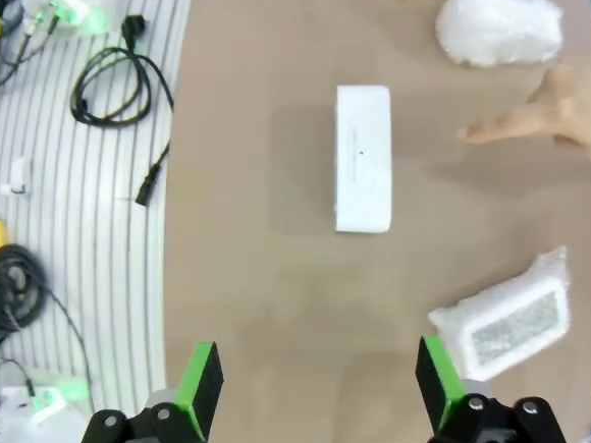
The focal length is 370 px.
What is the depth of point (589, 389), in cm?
40.6
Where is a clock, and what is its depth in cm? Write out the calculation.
Pixel: (363, 159)
Opposite edges: (335, 159), (391, 159)
Span in pixels = 391 − 335 = 56 px
Actual span ≈ 4.9 cm
Depth = focal length × actual span / span in pixels = 370 × 4.9 / 56 = 32.4 cm
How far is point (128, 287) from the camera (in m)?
0.51
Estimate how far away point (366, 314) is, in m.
0.39
